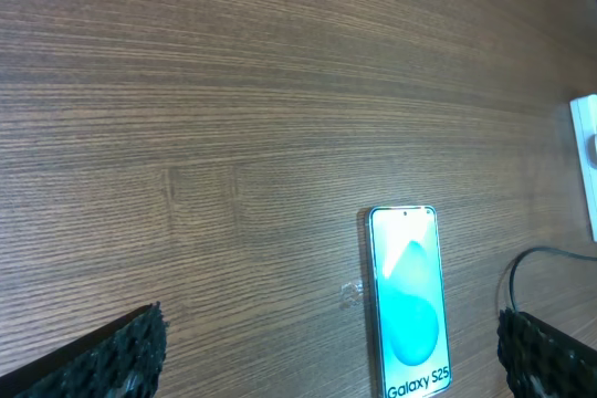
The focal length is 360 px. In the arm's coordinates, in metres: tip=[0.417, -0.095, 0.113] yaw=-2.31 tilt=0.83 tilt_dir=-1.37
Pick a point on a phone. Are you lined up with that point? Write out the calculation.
Phone: at (402, 236)
Where the gripper would land if it went straight down: (213, 293)
Offset right in the image ≈ 0.137 m
Offset up in the image ≈ 0.040 m
Image right, in the arm's axes = (cos(yaw), sin(yaw)) = (cos(-2.31), sin(-2.31)) = (-0.674, -0.739)
Image up, in the arm's axes = (-sin(yaw), cos(yaw)) = (0.739, -0.674)
Move = offset right · image right + offset up · image up = 0.137 · (-0.674, -0.739) + 0.040 · (0.739, -0.674) = (-0.063, -0.128) m
Target = tip + move = (0.417, -0.095) + (-0.063, -0.128) = (0.354, -0.223) m
Distance to move = √((-0.063)² + (-0.128)²) = 0.143 m
Lined up (within 0.02 m)? 0.143 ≥ 0.02, so no
